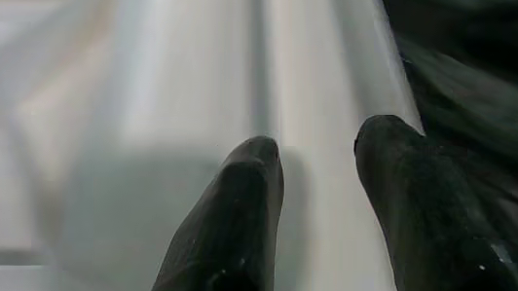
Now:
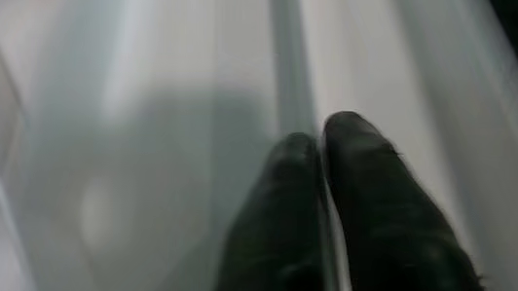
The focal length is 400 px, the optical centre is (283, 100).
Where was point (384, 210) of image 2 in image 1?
on the gripper
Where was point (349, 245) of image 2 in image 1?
on the gripper
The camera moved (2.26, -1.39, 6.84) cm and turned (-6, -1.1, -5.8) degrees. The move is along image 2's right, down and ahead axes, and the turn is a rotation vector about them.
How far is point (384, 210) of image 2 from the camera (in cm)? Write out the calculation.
In image 1: it moves with the camera, so can't triangulate
Depth by eye ≈ 6.4 cm
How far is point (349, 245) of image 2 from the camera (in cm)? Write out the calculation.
In image 1: it moves with the camera, so can't triangulate
Depth by eye ≈ 6.7 cm
